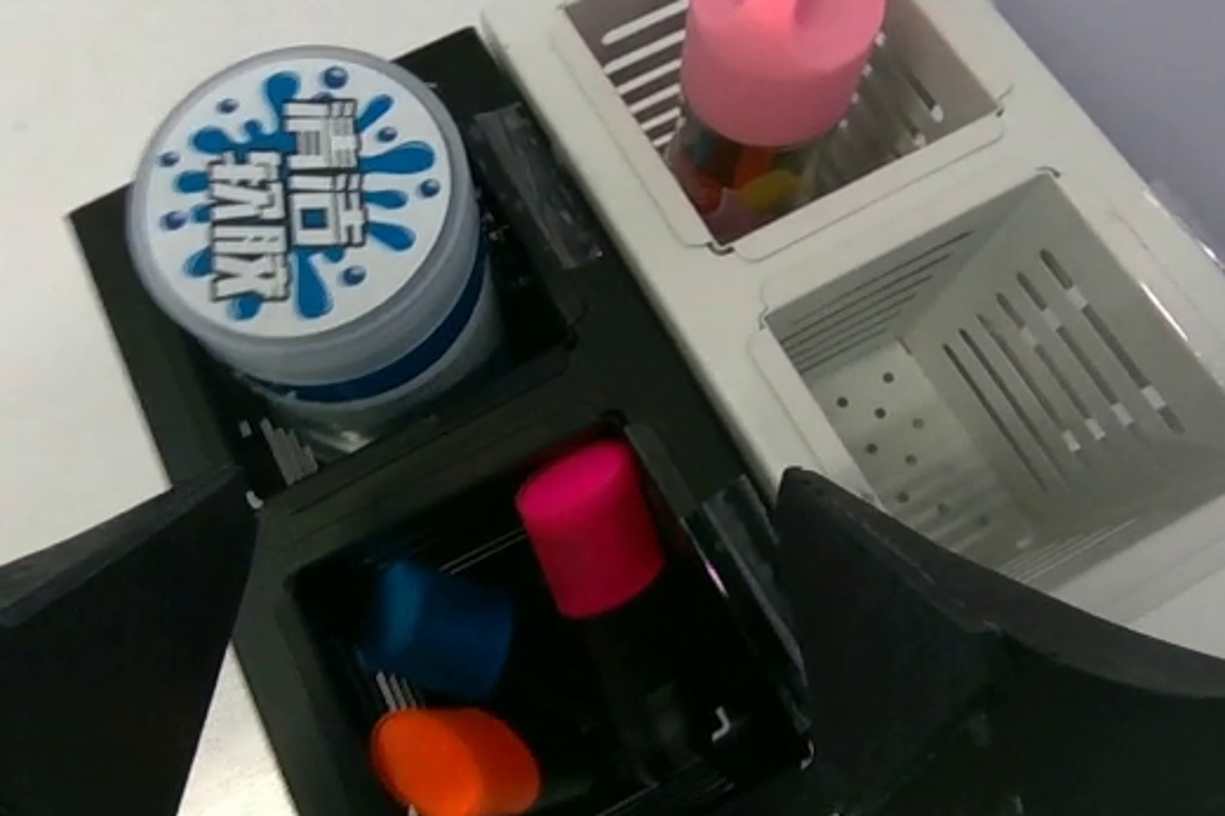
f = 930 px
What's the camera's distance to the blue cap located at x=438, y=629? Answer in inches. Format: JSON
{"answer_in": 8}
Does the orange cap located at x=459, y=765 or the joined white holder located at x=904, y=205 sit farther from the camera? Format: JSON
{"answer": "joined white holder"}
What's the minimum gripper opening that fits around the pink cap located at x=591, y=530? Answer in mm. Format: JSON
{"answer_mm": 25}
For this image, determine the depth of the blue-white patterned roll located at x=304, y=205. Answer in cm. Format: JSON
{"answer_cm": 17}
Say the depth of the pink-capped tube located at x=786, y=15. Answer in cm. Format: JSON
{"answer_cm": 19}
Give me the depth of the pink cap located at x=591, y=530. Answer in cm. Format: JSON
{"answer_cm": 19}
